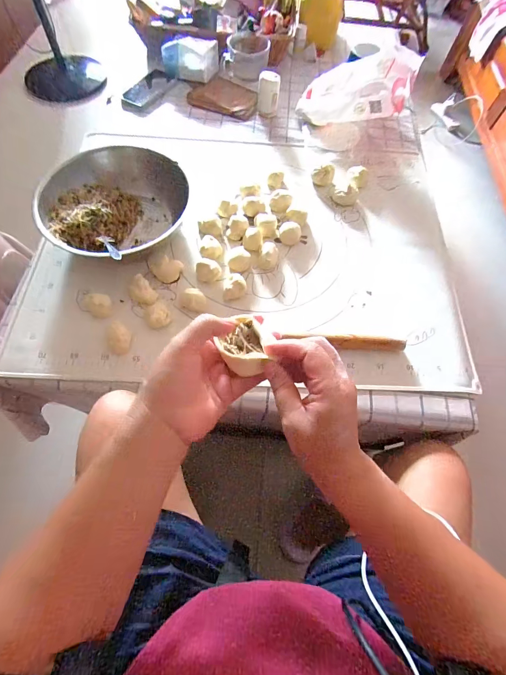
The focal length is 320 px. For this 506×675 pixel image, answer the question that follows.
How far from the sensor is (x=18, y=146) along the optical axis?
5.157 feet

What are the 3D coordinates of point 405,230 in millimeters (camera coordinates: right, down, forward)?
(321, -225, 667)

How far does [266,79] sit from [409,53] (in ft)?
1.010

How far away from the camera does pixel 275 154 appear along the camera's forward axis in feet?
2.394

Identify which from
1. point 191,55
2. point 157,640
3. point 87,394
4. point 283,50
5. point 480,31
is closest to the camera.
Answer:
point 157,640

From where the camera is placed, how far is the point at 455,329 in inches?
22.31

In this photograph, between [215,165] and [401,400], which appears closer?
[401,400]

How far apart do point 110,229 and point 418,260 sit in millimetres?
598

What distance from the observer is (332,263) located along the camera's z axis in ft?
1.999

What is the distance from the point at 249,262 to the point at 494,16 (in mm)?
1842

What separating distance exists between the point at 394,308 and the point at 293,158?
41.7cm

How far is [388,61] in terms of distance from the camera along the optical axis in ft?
2.223

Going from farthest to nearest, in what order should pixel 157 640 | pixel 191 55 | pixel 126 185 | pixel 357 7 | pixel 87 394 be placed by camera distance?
pixel 357 7, pixel 191 55, pixel 126 185, pixel 87 394, pixel 157 640

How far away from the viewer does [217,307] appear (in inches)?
22.03

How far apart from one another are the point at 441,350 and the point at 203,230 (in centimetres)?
48.6

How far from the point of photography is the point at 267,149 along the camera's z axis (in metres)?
0.742

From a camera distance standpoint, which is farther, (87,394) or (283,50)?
(283,50)

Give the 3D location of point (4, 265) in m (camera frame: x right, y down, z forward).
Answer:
(-0.713, -0.208, 0.911)

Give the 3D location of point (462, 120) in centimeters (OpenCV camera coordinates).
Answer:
(102.9, -106.7, 155.8)

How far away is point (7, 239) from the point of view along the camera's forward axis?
0.938m

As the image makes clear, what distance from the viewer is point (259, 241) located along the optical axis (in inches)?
23.75

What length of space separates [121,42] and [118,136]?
60.24 inches

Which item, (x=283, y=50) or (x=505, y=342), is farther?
(x=505, y=342)
